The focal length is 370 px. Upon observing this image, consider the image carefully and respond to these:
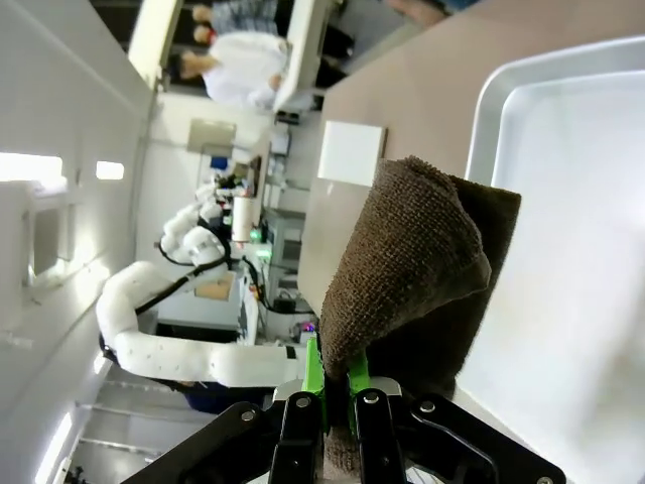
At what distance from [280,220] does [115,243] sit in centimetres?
306.1

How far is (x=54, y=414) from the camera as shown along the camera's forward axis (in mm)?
2393

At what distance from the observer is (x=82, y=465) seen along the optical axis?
8.231 feet

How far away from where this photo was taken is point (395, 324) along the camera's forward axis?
119mm

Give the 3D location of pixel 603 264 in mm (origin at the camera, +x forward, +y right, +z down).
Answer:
(222, 213, 12)

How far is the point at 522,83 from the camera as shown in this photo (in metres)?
0.31

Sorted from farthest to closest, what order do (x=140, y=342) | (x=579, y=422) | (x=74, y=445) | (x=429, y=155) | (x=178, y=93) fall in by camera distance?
(x=178, y=93) > (x=74, y=445) > (x=140, y=342) > (x=429, y=155) > (x=579, y=422)

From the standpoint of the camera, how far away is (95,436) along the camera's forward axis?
2.88 m

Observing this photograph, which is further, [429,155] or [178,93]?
[178,93]

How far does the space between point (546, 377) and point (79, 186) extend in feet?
12.56

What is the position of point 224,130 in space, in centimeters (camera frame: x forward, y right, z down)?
(540.6, -154.1, -185.0)

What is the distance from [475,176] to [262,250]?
6.780 feet

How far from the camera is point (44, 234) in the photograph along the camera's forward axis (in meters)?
2.39

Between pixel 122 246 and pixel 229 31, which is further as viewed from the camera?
pixel 122 246

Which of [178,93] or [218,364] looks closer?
[218,364]

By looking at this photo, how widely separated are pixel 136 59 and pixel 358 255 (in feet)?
19.30

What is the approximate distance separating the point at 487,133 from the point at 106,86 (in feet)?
13.71

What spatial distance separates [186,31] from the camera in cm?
478.5

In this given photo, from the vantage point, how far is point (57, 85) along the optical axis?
221.5cm

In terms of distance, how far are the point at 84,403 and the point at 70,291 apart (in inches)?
48.49

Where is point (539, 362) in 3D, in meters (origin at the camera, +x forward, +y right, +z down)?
(0.271, 0.188, 0.098)

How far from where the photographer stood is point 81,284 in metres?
3.22

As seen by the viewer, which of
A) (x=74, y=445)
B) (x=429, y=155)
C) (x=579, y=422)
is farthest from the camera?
(x=74, y=445)
